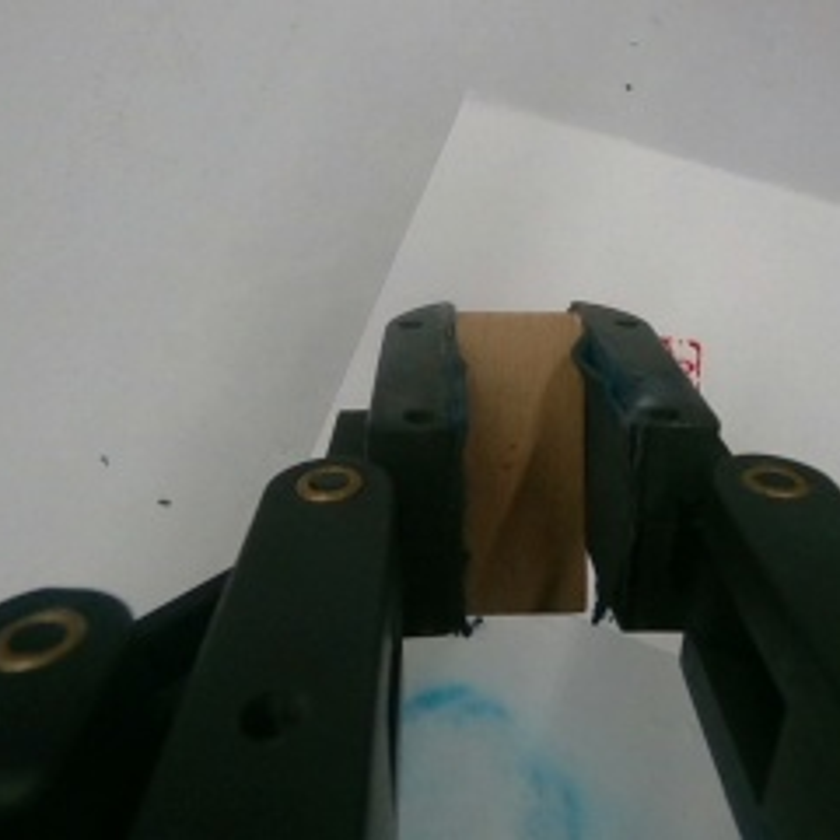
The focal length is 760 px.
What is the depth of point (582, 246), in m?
0.176
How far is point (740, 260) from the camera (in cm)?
17.1
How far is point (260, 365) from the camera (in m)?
0.179
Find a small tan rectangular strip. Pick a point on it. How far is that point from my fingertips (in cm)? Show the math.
Where the fingertips would meet: at (506, 387), depth: about 10.8 cm
Small tan rectangular strip: at (526, 397), depth: about 10.2 cm
Forward = object depth - fingertip depth = 10.2 - 10.8 = -0.6 cm
Right of the fingertips: about 0.2 cm
Down from the fingertips: about 0.2 cm
Straight-line distance = sqrt(forward^2 + right^2 + down^2) = sqrt((-0.6)^2 + 0.2^2 + 0.2^2) = 0.7 cm
